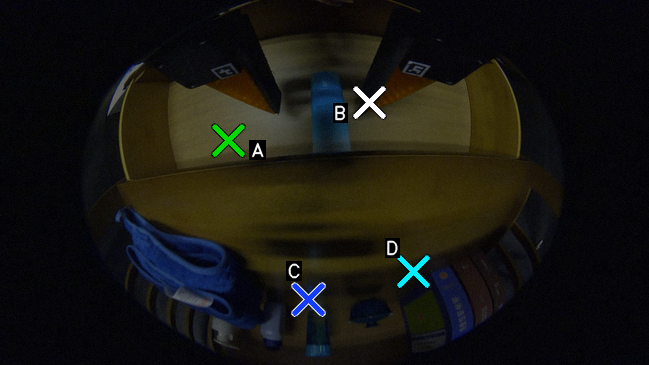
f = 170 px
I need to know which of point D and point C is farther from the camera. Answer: point C
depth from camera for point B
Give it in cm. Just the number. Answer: 12.3
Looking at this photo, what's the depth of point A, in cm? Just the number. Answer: 18.9
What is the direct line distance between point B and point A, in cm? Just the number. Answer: 17.6
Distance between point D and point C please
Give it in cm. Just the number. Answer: 14.9
